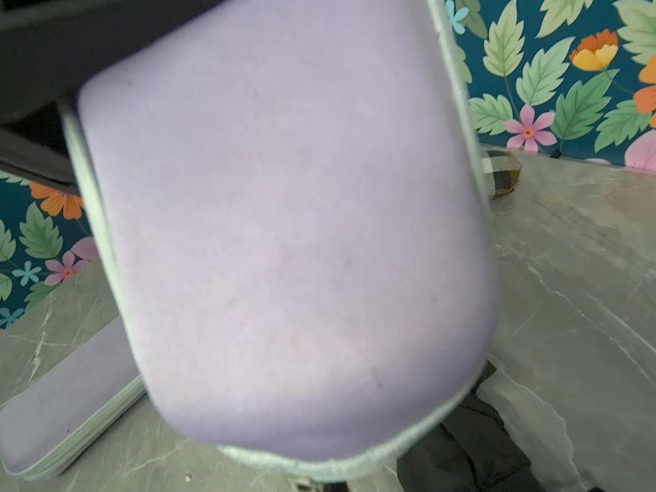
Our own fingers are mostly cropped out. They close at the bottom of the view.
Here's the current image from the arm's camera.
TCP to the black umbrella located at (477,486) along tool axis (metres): 0.07
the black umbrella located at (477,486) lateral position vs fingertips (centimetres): 9 to the right
